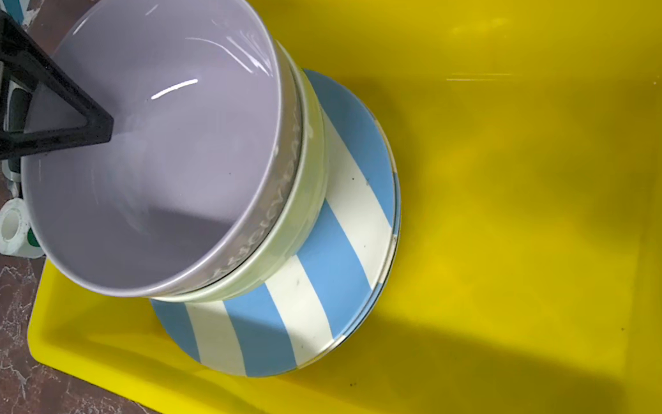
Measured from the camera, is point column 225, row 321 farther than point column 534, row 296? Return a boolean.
true
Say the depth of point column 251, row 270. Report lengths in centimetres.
approximately 22 centimeters
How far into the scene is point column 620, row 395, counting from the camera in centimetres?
approximately 22 centimeters
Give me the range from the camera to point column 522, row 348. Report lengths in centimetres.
approximately 25 centimeters
